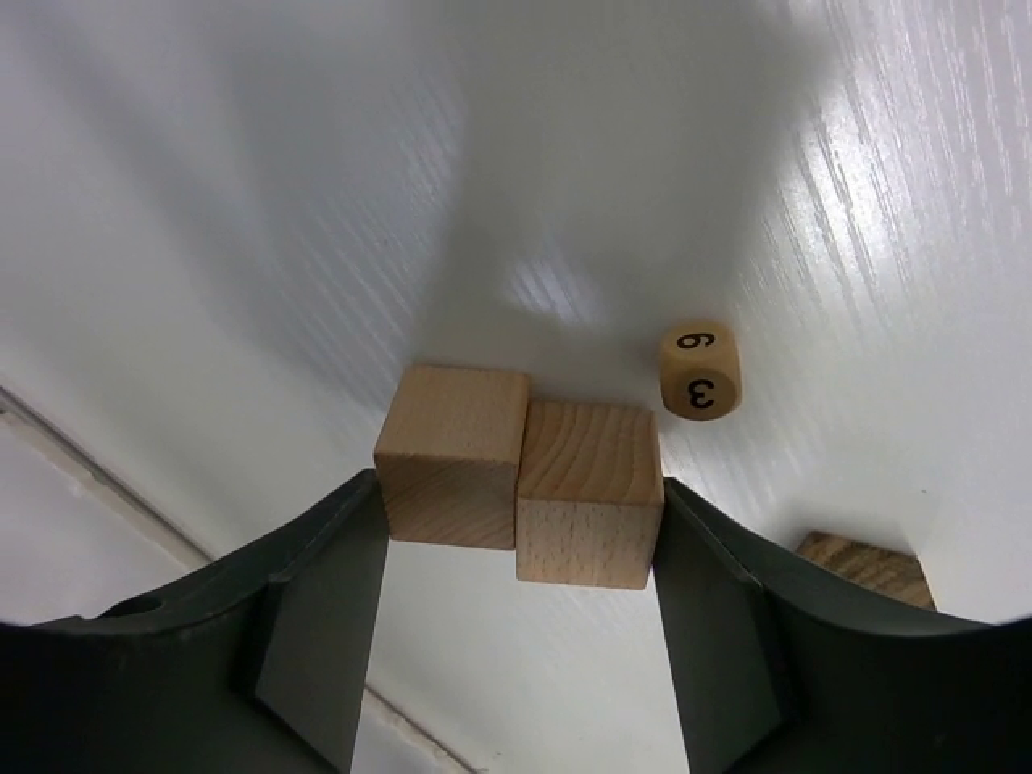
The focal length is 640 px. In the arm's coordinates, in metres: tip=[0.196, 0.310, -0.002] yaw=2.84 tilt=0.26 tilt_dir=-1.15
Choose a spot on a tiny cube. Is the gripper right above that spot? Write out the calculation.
Tiny cube: pixel (449, 444)
Spot straight below the gripper: (515, 487)
Offset right in the picture ≈ -0.013 m
Offset up in the picture ≈ 0.020 m
Picture right, in the arm's axes = (cos(yaw), sin(yaw)) = (cos(2.84), sin(2.84)) = (-0.955, 0.297)
Picture up, in the arm's axes = (-sin(yaw), cos(yaw)) = (-0.297, -0.955)
Move = offset right × picture right + offset up × picture up = -0.013 × (-0.955, 0.297) + 0.020 × (-0.297, -0.955) = (0.006, -0.023) m
Goal = tip + move = (0.196, 0.310) + (0.006, -0.023) = (0.202, 0.287) m
Distance to move = √(0.006² + (-0.023)²) = 0.024 m
Lined up (within 0.02 m)? 0.024 ≥ 0.02, so no
